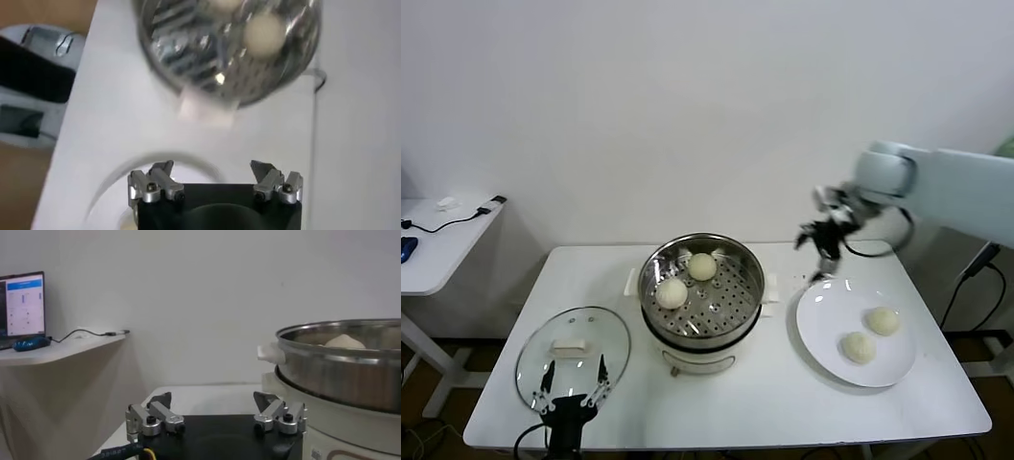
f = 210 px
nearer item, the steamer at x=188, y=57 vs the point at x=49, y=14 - The steamer at x=188, y=57
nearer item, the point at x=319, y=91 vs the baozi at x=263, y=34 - The baozi at x=263, y=34
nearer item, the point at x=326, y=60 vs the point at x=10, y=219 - The point at x=326, y=60
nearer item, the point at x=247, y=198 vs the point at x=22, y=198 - The point at x=247, y=198
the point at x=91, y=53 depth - 0.474 m
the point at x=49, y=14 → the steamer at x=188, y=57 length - 1.244 m
